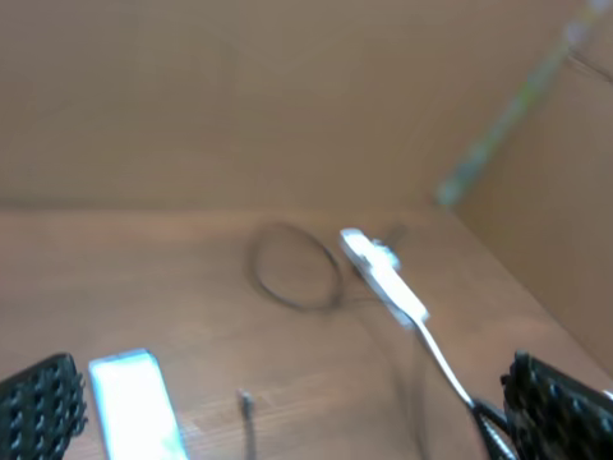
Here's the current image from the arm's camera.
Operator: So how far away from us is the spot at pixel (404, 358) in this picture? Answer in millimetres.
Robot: It's about 706 mm away.
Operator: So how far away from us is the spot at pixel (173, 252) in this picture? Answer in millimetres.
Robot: It's about 674 mm away.
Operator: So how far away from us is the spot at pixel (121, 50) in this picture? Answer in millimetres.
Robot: It's about 528 mm away.
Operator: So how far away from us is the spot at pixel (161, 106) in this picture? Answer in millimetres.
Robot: It's about 609 mm away.
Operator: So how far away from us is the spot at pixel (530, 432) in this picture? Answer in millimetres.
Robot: It's about 84 mm away.
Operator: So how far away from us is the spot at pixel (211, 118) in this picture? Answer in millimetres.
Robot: It's about 663 mm away.
